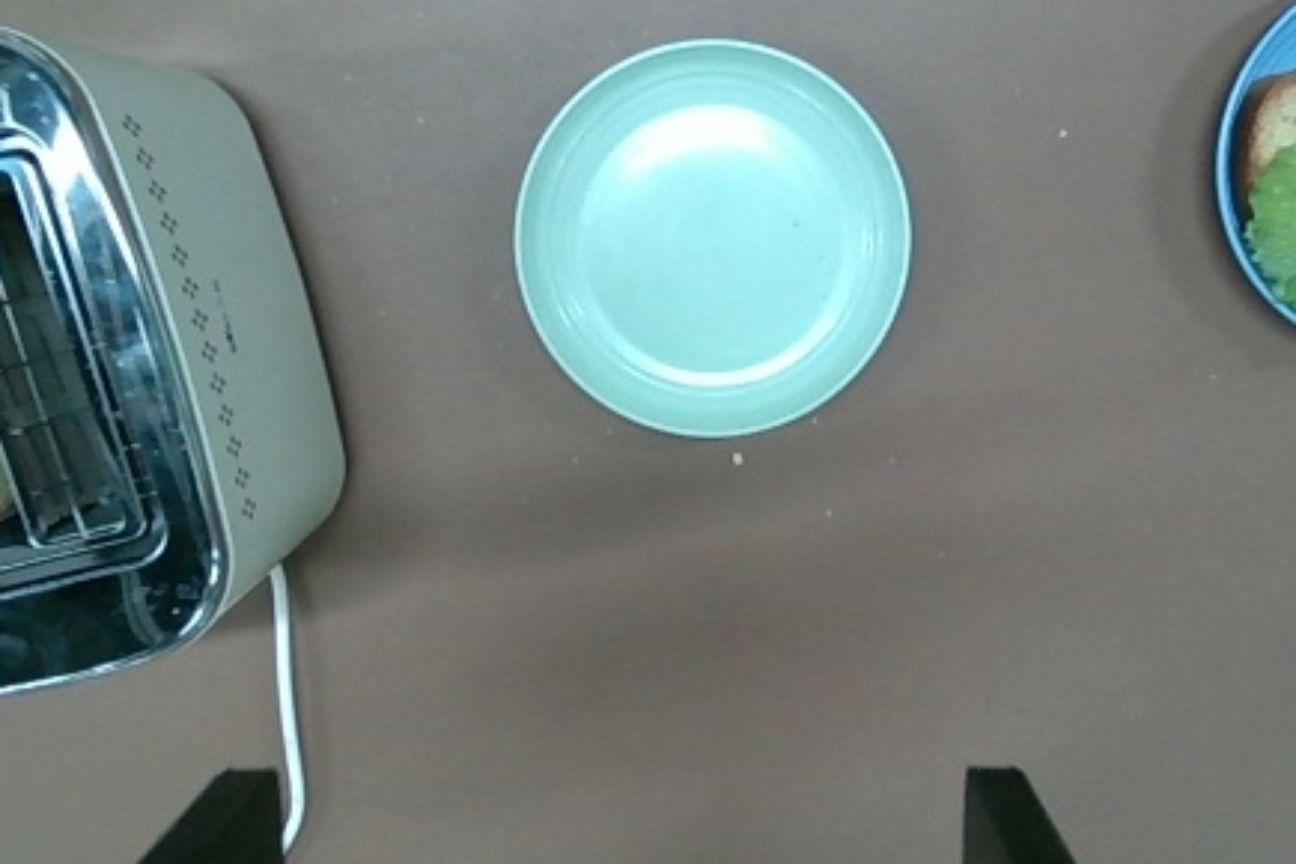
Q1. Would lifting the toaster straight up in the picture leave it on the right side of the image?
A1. no

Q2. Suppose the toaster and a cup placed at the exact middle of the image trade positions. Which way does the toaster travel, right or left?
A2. right

